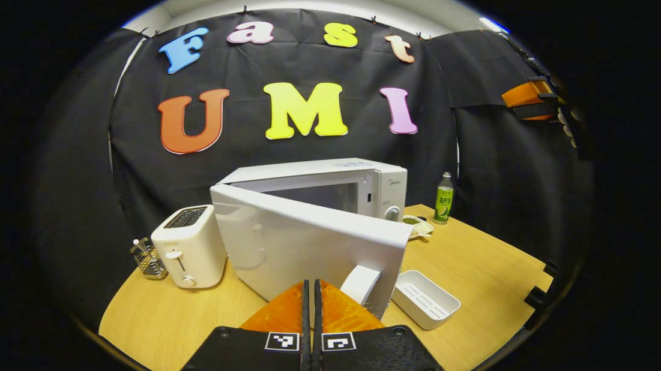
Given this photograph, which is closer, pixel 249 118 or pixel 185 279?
pixel 185 279

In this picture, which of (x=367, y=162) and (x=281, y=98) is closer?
(x=367, y=162)

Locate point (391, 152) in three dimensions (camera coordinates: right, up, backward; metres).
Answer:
(0.298, 0.185, -0.889)

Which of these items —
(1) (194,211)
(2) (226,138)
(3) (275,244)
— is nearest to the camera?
(3) (275,244)

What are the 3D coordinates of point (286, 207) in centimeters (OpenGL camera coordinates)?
(-4.2, -2.3, -17.9)

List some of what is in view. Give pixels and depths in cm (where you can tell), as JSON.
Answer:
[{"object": "wire rack", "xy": [148, 259]}, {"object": "white handle", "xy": [361, 284], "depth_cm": 12.0}, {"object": "white toaster", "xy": [189, 246], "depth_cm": 26.9}, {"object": "oblong white tray", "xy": [425, 291], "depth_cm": 28.9}, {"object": "white microwave", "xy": [318, 183], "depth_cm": 37.5}]

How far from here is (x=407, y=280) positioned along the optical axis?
33.2 cm

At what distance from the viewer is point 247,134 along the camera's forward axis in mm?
655

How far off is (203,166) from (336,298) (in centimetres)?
70.0

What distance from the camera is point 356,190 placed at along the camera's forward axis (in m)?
0.433

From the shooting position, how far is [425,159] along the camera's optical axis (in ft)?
3.026

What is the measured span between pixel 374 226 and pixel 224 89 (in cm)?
78.8

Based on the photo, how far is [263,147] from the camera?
0.689m

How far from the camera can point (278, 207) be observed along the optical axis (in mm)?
180

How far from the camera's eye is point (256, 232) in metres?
0.211

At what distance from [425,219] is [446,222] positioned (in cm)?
8.7

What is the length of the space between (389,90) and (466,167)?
0.626 meters

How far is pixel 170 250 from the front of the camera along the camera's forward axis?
24.7 centimetres
